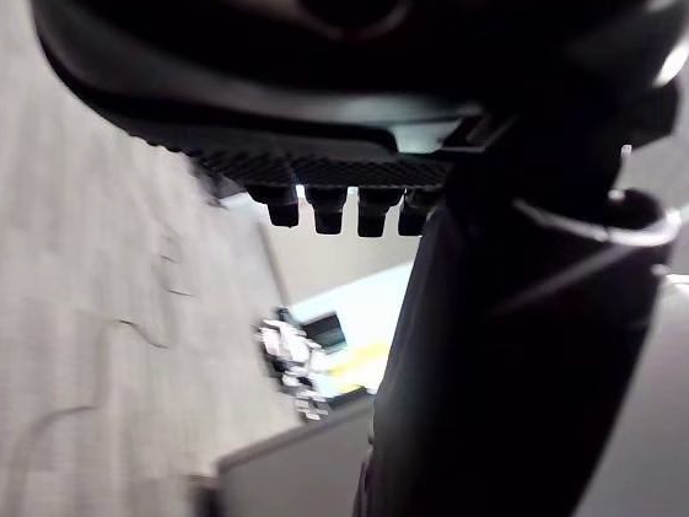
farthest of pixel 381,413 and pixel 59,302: Pixel 59,302
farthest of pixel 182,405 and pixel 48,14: Pixel 182,405
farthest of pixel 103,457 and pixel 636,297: Pixel 103,457
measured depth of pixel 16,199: 826 mm
